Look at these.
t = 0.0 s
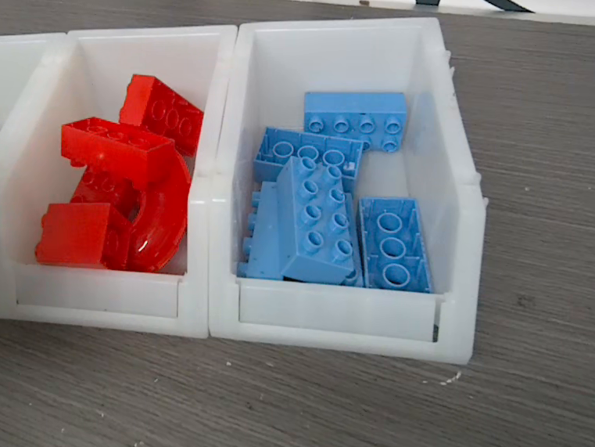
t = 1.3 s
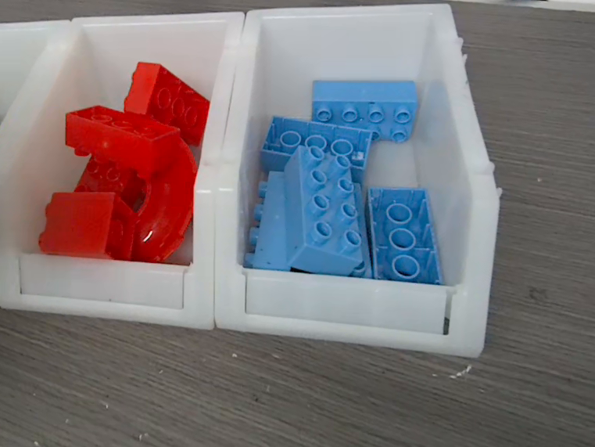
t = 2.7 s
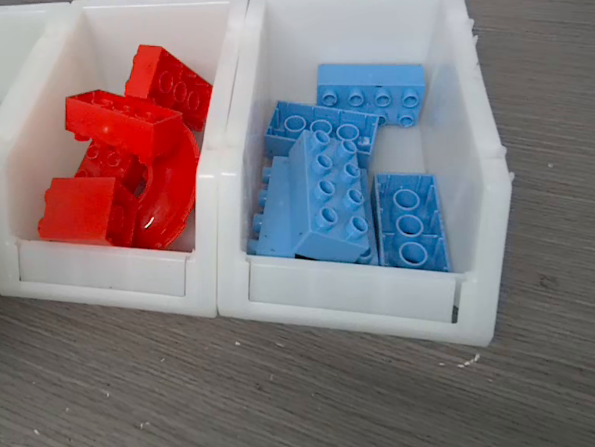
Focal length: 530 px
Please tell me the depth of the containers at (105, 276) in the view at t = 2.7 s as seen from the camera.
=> 25.2 cm.
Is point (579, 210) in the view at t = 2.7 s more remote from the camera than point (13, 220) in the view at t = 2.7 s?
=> Yes.
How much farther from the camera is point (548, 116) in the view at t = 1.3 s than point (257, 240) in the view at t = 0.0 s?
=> 9.7 cm.
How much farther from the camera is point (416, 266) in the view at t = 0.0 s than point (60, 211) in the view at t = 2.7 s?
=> 4.4 cm.
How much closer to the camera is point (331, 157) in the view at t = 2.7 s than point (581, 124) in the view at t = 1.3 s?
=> 10.0 cm.
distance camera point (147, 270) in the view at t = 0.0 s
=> 28.6 cm.
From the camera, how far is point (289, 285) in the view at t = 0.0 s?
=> 26.0 cm.
